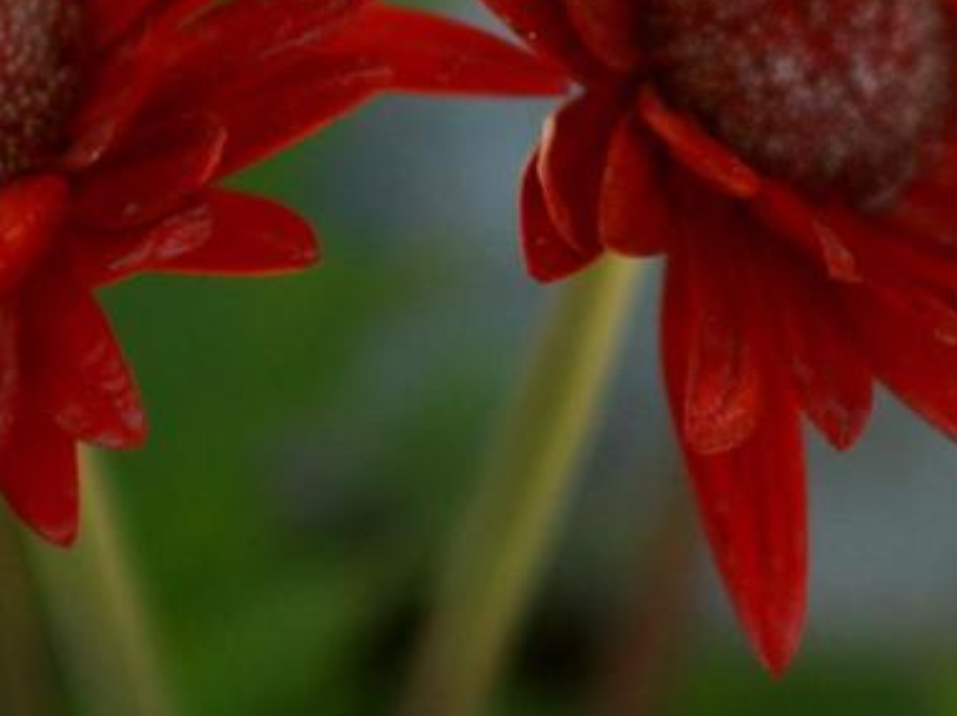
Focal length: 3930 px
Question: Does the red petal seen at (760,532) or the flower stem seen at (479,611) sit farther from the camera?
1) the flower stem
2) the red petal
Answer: 1) the flower stem

